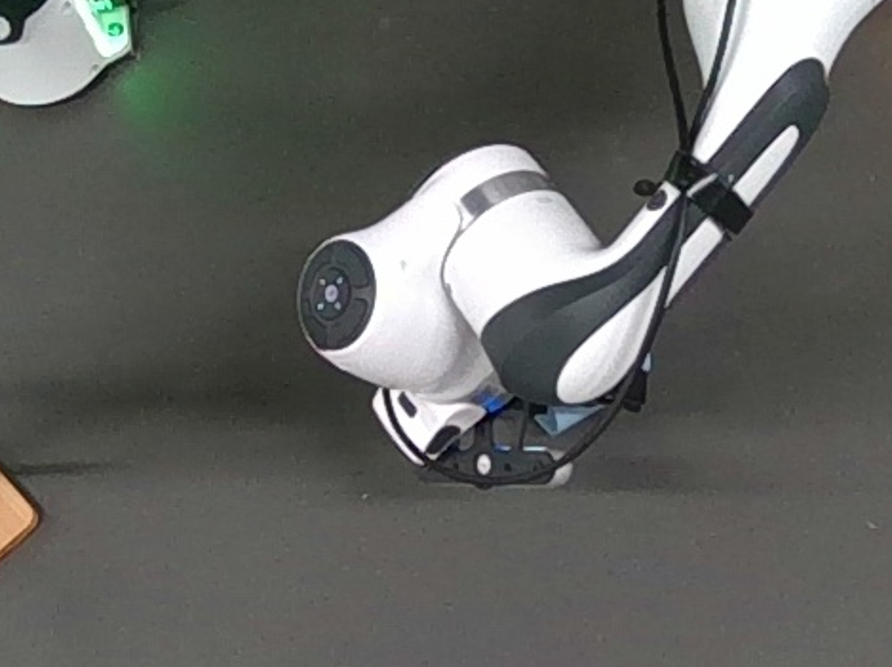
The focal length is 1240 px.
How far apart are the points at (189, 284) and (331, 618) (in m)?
0.362
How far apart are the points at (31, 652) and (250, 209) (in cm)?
46.2
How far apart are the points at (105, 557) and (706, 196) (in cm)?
65.7
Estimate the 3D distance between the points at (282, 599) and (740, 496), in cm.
41.0
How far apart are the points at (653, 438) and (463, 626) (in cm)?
23.9
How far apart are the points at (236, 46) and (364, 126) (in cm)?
17.3
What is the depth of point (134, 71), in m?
1.274
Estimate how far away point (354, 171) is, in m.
1.223
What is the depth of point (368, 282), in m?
0.736
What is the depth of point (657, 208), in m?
0.704
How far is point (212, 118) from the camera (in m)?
1.251
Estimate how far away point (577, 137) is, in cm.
121.3
